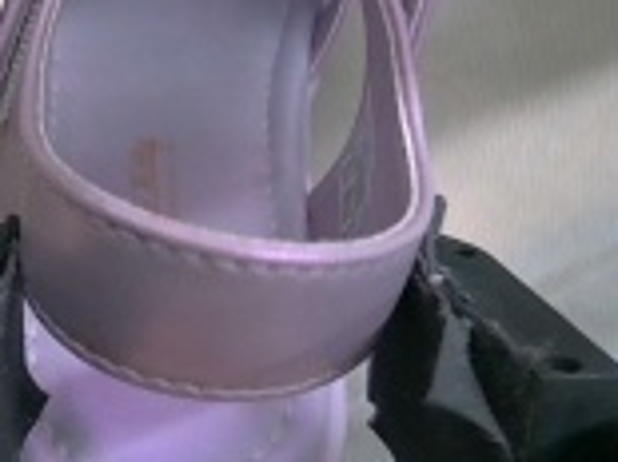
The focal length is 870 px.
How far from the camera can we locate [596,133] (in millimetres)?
200

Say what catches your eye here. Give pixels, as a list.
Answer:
- lilac sandal [201, 133]

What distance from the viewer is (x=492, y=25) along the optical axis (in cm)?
21.1

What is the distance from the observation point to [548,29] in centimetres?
21.5

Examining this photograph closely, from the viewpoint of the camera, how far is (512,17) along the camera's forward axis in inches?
8.43

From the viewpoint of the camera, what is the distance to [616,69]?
0.696ft

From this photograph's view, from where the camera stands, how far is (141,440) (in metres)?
0.106

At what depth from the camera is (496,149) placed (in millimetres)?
191

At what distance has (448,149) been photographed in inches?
7.39

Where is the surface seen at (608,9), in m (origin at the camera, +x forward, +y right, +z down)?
(0.223, 0.068, -0.052)
